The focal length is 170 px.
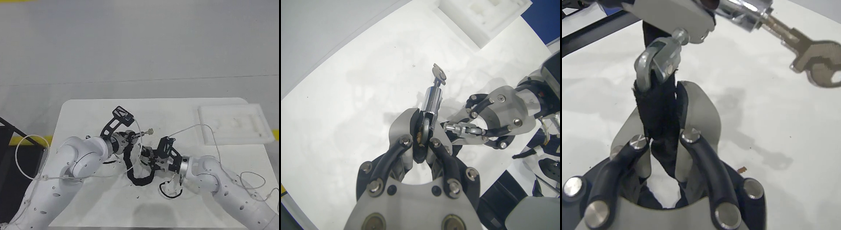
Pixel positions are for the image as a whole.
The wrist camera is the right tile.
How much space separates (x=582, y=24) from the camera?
2064mm

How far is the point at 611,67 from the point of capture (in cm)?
35.9

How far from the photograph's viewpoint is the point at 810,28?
1.131 ft

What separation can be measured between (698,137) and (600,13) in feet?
9.83

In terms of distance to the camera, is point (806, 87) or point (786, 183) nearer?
point (786, 183)

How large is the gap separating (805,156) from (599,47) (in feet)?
1.62

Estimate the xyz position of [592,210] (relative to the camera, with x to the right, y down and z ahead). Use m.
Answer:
(-0.036, 0.032, 0.054)

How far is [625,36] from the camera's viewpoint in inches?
16.75

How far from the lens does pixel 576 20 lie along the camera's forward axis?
218.0 cm

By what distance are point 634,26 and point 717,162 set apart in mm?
502

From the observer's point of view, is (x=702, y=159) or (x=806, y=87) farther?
(x=806, y=87)

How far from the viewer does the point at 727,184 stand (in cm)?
7.4

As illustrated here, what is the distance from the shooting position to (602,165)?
0.07m

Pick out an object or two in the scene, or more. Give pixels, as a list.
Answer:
- black fabric-sleeved cable (656,102)

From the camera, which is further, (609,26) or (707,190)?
(609,26)

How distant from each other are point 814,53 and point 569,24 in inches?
126.28

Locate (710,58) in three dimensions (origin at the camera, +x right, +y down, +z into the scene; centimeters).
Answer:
(1.6, -10.9, 33.4)

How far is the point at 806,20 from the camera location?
1.178 ft
